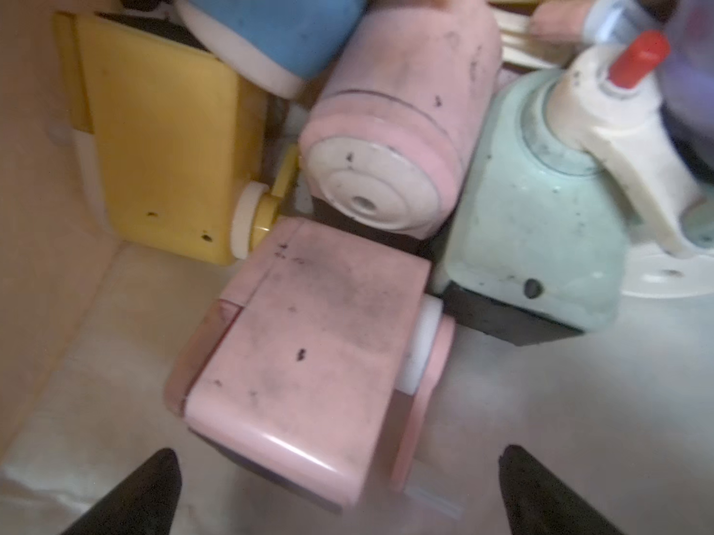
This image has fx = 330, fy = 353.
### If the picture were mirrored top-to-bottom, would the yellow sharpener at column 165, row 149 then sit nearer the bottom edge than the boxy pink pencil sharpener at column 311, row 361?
yes

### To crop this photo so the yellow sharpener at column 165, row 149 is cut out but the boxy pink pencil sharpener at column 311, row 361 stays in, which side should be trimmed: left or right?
left

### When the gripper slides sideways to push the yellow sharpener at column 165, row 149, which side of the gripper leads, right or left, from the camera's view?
left

